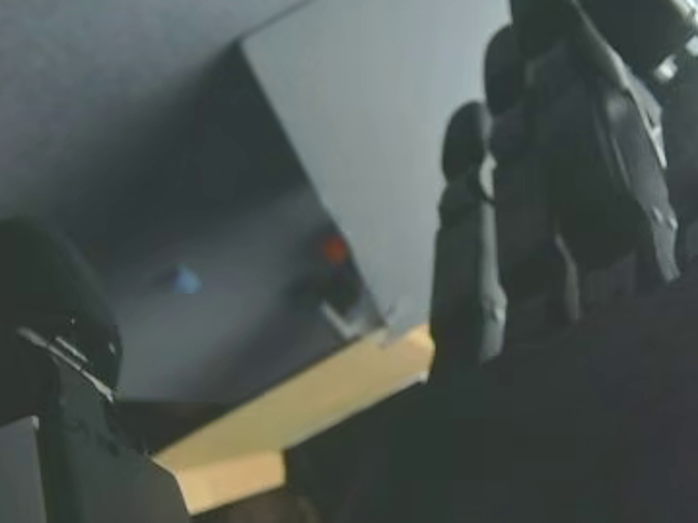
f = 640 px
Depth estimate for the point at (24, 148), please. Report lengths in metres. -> 0.358 m
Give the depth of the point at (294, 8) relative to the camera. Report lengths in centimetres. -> 33.5 cm
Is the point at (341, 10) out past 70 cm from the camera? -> no
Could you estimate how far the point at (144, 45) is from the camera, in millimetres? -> 325 mm
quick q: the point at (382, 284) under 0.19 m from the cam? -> no
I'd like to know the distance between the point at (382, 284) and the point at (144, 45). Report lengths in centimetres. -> 16.1 cm
